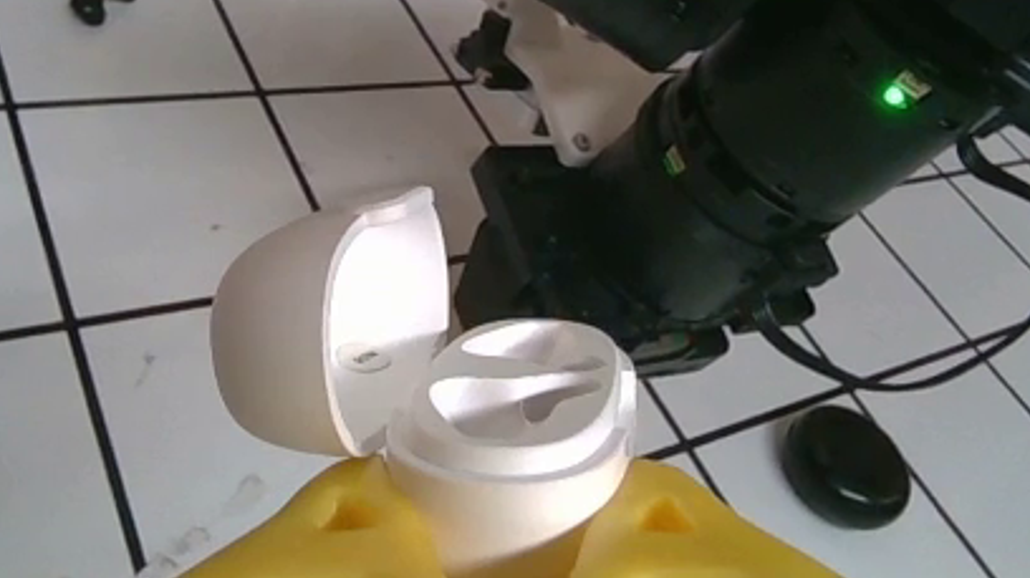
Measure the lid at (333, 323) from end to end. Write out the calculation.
Real span ≈ 2.1 cm
Edges: (307, 218), (366, 453)
Apparent span = √((366 − 307)² + (453 − 218)²) = 242 px
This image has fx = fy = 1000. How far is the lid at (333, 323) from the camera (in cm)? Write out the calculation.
Depth = focal length × real span / apparent span = 1000 × 2.1 / 242 = 8.7 cm
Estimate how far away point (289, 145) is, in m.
0.409
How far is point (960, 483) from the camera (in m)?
0.414
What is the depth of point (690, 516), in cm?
7.9
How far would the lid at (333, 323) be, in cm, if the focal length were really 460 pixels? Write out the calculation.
Depth = focal length × real span / apparent span = 460 × 2.1 / 242 = 4.0 cm
